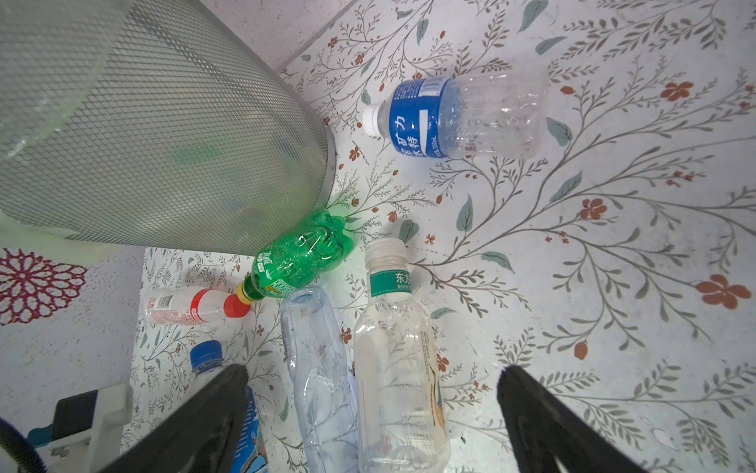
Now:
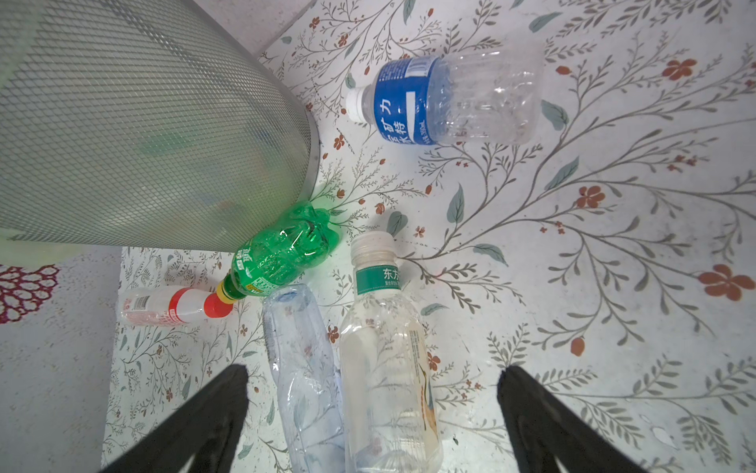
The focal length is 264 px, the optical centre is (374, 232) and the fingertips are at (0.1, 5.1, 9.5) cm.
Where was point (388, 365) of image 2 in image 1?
[399, 366]
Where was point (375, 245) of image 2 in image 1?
[388, 251]
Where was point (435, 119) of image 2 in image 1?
[446, 135]
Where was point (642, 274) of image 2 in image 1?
[642, 282]
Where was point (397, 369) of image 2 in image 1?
[408, 370]
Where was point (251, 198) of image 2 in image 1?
[273, 205]
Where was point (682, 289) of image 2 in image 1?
[681, 297]
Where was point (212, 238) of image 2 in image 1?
[235, 241]
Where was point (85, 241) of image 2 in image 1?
[125, 242]
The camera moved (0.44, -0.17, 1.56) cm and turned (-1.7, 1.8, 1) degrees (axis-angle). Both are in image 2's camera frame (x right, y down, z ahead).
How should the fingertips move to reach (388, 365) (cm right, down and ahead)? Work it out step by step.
Same point in image 1: (399, 366)
Lens distortion: small
Without the rotation = (399, 366) rotated by (1.7, -1.8, -1) degrees = (393, 356)
Shift in y = 356 - 365 = -9 px, too small to triangulate
Estimated depth ≈ 18.5 cm
Right of the camera ≈ 1.0 cm
Down from the camera ≈ 8.7 cm
From the fingertips = (right, down, depth) - fingertips = (1.0, 8.7, 18.5) - (0.1, 5.1, 9.5) = (0.9, 3.6, 9.0) cm
Between the fingers? no
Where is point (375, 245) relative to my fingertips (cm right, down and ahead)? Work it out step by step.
Same point in image 1: (388, 251)
Lens distortion: small
Without the rotation = (388, 251) rotated by (1.7, -1.8, -1) degrees = (380, 243)
Shift in x = 380 - 375 = 5 px, too small to triangulate
Estimated depth ≈ 22.5 cm
Right of the camera = (x - centre x) * depth / focal length = (375 - 374) * 22.5 / 264 = 0.1 cm
Down from the camera = (y - centre y) * depth / focal length = (245 - 232) * 22.5 / 264 = 1.1 cm
From the fingertips = (right, down, depth) - fingertips = (0.1, 1.1, 22.5) - (0.1, 5.1, 9.5) = (0.0, -4.0, 13.0) cm
Between the fingers? no
